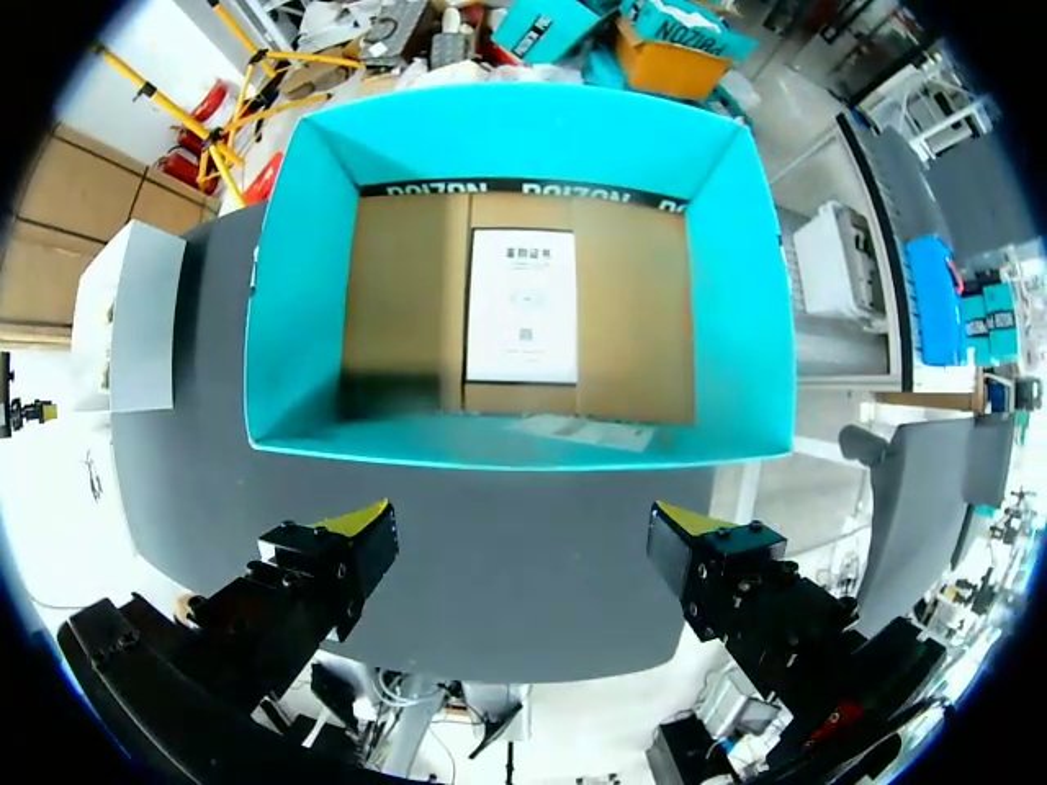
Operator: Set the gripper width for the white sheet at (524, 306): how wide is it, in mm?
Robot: I'd say 111mm.
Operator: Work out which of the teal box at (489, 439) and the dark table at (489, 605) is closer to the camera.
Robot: the teal box
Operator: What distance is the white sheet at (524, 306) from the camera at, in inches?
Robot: Its depth is about 13.6in.
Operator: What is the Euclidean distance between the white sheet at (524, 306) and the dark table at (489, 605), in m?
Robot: 0.345m
